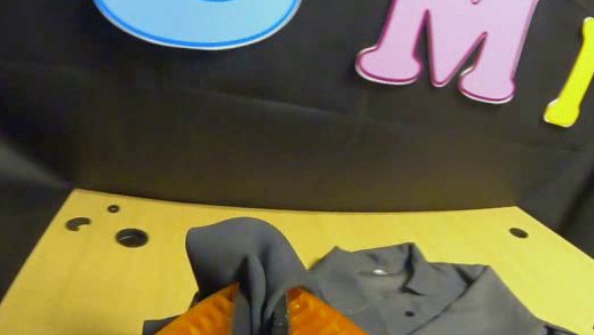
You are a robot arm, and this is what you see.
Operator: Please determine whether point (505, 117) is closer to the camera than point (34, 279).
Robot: No
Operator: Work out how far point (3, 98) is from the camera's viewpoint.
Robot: 0.413 meters
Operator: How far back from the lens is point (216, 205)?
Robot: 0.662 meters
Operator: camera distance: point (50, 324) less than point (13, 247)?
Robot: Yes
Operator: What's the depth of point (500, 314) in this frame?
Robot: 0.460 meters
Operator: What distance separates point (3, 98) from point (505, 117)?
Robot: 0.913 meters
